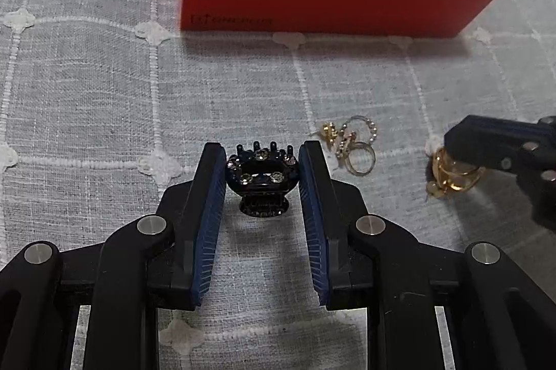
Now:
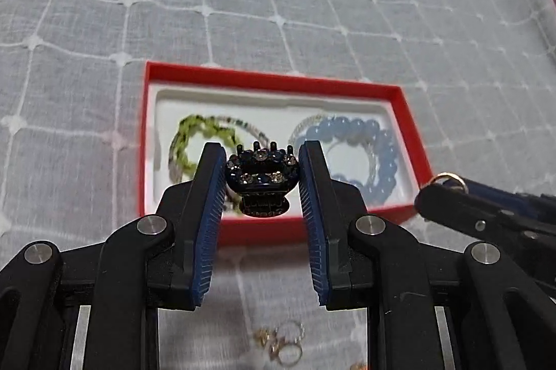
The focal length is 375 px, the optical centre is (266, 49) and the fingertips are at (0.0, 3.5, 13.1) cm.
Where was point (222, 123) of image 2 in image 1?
out of view
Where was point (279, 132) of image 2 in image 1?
out of view
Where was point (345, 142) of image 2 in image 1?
out of view
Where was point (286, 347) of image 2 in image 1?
[357, 150]
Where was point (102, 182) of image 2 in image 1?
out of view
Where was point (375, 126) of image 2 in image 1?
out of view
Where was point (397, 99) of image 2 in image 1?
out of view
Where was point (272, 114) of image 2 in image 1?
out of view
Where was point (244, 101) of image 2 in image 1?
out of view
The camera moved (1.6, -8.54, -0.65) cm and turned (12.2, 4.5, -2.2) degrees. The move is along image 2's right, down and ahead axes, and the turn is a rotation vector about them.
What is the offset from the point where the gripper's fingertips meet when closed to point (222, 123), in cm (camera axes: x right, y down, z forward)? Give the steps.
In image 1: out of view, so can't triangulate
Estimated depth ~ 21.6 cm
Right of the camera ~ -2.6 cm
Down from the camera ~ 4.4 cm
Offset = (right, down, depth) - fingertips = (-2.6, 4.4, 21.6) - (0.0, 3.5, 13.1) = (-2.6, 0.9, 8.5) cm
Would the fingertips close on that exact spot? no
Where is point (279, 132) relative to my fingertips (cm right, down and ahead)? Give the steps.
In image 1: out of view, so can't triangulate
Estimated depth ~ 22.7 cm
Right of the camera = (x - centre x) * depth / focal length = (279 - 266) * 22.7 / 375 = 0.8 cm
Down from the camera = (y - centre y) * depth / focal length = (132 - 49) * 22.7 / 375 = 5.0 cm
Offset = (right, down, depth) - fingertips = (0.8, 5.0, 22.7) - (0.0, 3.5, 13.1) = (0.8, 1.5, 9.6) cm
Would the fingertips close on that exact spot? no
